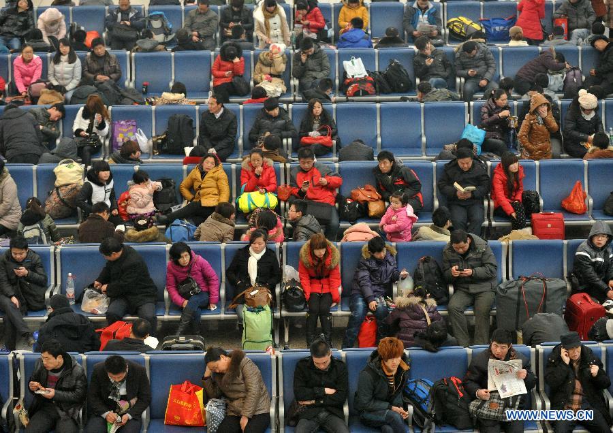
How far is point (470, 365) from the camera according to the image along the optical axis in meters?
8.56

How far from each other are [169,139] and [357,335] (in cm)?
458

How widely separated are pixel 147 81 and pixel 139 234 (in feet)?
15.2

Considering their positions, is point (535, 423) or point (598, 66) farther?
point (598, 66)

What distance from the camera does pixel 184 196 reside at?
38.9 ft

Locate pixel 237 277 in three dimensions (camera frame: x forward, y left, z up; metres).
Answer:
(10.31, 0.73, -0.64)

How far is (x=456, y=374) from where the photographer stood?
875cm

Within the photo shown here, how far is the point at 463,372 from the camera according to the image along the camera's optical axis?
875cm

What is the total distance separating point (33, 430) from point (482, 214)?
582cm

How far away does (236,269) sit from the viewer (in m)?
10.3

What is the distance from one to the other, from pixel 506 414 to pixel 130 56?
896 cm

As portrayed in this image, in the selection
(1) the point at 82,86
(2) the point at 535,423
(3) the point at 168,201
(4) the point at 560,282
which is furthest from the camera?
(1) the point at 82,86

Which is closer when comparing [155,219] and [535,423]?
[535,423]

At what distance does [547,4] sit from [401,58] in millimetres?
3123

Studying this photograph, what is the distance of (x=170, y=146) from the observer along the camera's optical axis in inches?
520

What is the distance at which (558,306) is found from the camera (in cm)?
997

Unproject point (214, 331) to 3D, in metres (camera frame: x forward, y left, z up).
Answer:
(10.73, 1.00, -1.26)

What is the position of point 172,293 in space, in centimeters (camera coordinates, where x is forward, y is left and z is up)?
(1017, 139, -79)

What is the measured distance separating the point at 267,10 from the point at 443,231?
5974mm

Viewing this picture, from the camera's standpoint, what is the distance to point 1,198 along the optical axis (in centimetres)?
1145

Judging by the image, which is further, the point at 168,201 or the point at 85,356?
the point at 168,201

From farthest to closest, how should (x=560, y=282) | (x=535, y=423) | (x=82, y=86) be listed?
(x=82, y=86)
(x=560, y=282)
(x=535, y=423)

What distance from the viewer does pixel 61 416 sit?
8.41m
